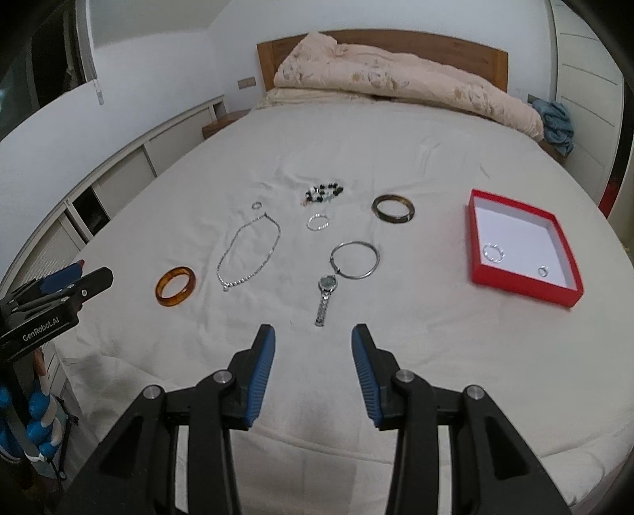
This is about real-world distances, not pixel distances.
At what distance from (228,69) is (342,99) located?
3.834ft

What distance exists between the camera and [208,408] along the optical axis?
61 millimetres

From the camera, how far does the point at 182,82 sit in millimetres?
1188

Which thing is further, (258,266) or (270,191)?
(270,191)

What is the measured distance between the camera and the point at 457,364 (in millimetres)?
215

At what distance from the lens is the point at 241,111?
172.5 centimetres

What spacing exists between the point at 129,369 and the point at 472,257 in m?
0.52

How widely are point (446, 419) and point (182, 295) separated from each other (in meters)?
0.35

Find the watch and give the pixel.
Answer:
(325,297)

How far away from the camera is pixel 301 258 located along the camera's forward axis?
13.82 inches

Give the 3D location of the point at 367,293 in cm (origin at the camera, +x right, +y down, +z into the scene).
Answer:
(6.6, 3.3, 29.5)

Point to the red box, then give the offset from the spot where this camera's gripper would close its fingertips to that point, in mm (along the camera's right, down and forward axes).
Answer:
(522, 285), offset (281, -11, 108)

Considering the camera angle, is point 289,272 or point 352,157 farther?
point 352,157

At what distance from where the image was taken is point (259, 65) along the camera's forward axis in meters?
1.40

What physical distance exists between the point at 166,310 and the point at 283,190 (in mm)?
327

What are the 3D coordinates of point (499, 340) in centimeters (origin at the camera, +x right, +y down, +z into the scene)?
(22.2, 8.8, 21.9)

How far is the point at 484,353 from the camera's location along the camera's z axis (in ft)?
0.70

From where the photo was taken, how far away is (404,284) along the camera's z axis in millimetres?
297

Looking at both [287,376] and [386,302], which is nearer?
[287,376]
